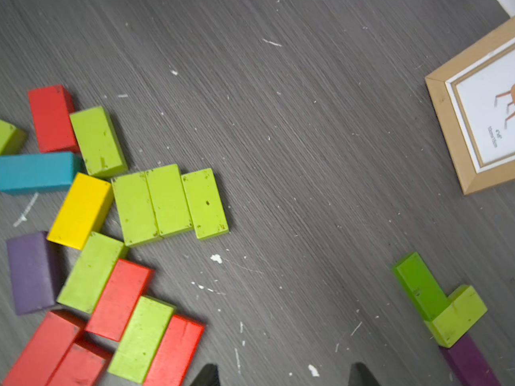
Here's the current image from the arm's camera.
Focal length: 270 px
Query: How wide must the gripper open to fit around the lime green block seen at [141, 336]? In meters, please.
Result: 0.030 meters.
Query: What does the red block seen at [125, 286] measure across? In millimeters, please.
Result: 29 millimeters.
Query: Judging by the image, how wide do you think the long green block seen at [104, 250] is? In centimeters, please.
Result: 3.0 centimeters.
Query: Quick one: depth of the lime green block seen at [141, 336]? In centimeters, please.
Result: 22.3 centimeters.
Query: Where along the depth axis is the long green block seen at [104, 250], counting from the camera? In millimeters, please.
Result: 232 millimeters.
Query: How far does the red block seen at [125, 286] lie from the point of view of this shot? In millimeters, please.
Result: 229 millimeters.
